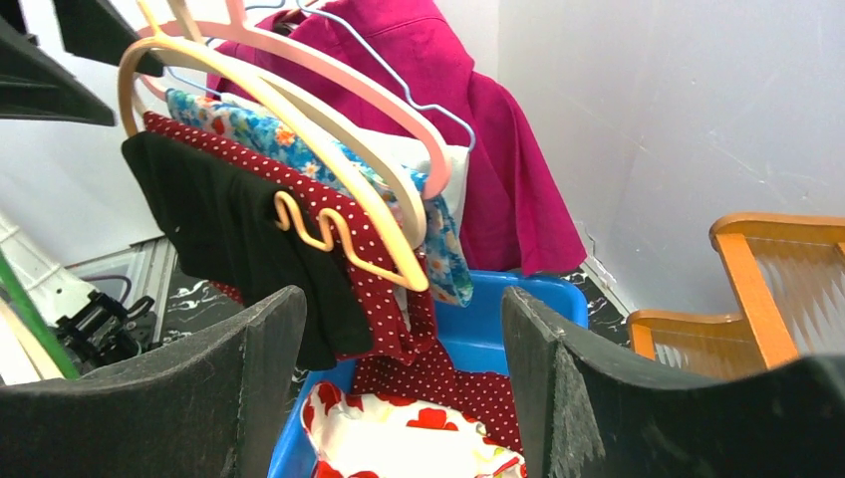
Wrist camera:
Does the straight-line distance between the gripper's fingertips and the black cloth at (191, 188) exceed 20 inches? Yes or no?
Answer:
No
Would a 4 inches forward shift leave the gripper's fingertips beyond the red dotted cloth at (238, 156)? Yes or no?
Answer:
No
Determine whether the red dotted cloth at (238, 156) must be displaced right or left in the image frame to align with the gripper.
Answer:
Right
